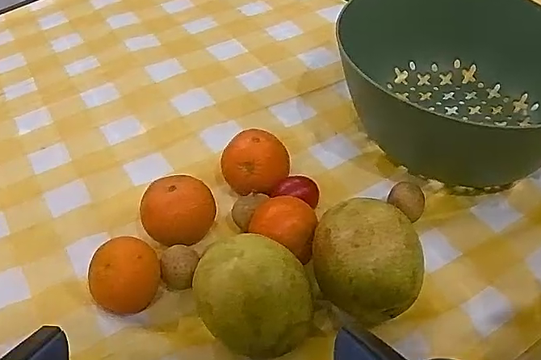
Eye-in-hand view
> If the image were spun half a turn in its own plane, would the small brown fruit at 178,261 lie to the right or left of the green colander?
right
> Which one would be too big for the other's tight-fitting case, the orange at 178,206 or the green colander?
the green colander
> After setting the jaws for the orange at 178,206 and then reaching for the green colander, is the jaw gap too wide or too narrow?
too narrow
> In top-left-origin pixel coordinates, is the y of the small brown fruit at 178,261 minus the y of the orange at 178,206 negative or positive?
positive
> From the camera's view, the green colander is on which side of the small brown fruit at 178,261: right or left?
right
